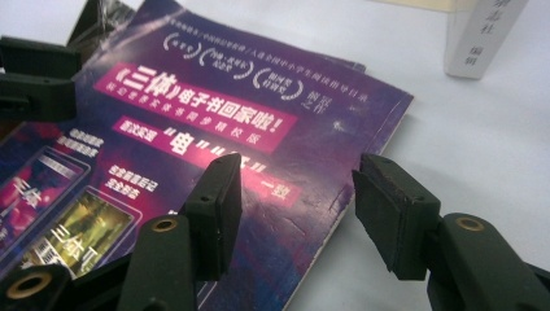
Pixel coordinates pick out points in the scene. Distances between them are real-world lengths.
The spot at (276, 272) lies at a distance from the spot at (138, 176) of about 0.083 m.
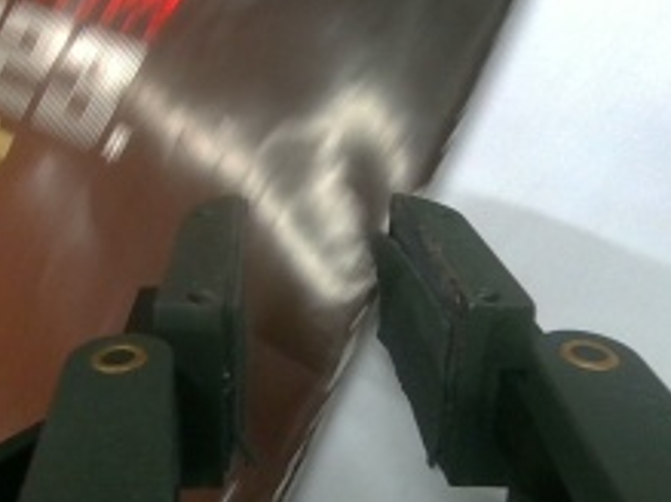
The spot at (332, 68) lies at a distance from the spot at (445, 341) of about 0.071 m.
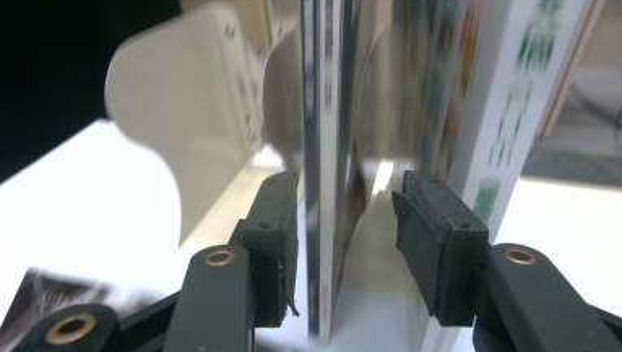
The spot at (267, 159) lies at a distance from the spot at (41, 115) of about 1.239 m.
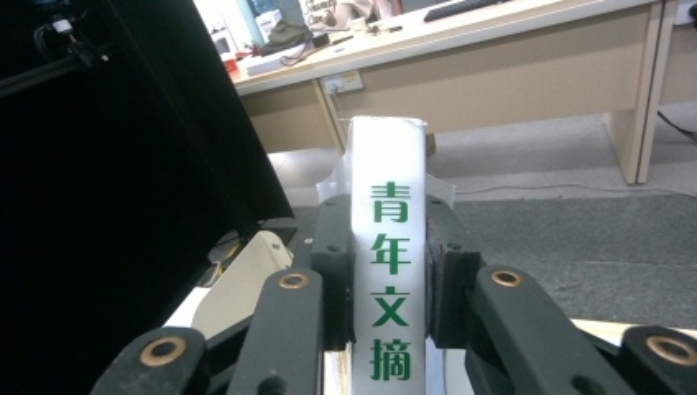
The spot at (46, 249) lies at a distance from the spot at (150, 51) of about 0.745 m.
